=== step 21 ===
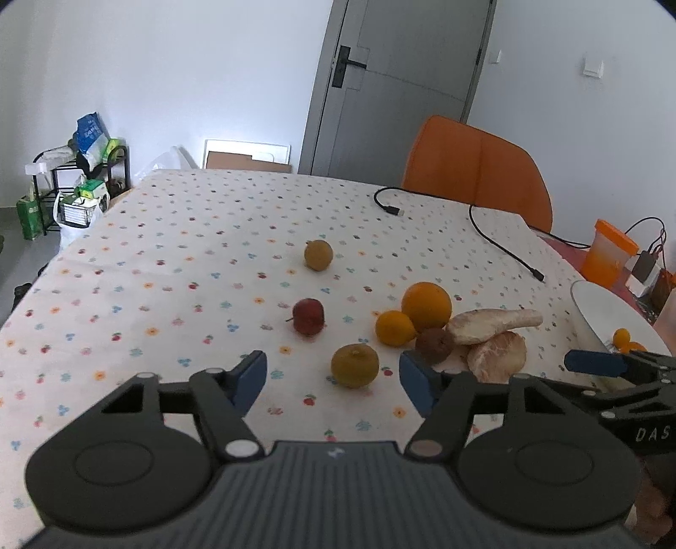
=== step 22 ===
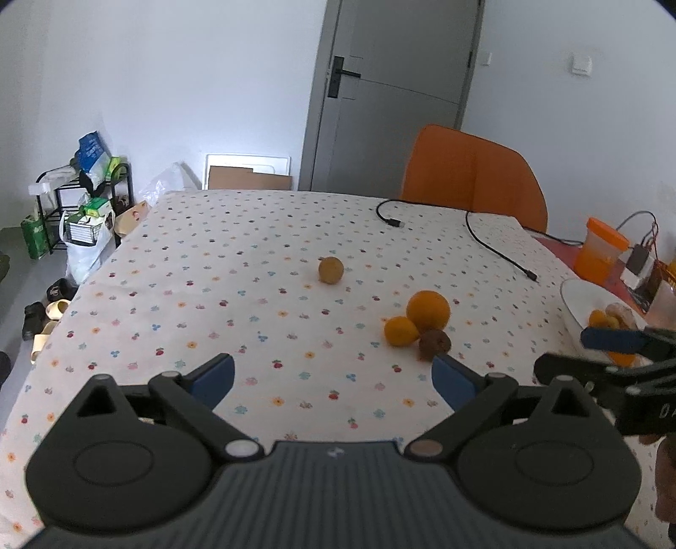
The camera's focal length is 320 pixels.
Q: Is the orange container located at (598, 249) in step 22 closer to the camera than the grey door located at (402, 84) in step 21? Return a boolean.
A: true
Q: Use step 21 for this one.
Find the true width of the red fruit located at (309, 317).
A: roughly 0.021 m
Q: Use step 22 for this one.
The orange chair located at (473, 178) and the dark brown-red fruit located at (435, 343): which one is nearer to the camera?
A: the dark brown-red fruit
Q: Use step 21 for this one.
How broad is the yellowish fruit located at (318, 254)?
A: roughly 0.025 m
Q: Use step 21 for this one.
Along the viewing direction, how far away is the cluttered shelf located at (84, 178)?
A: roughly 1.177 m
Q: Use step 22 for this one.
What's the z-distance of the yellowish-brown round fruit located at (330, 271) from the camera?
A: roughly 0.297 m
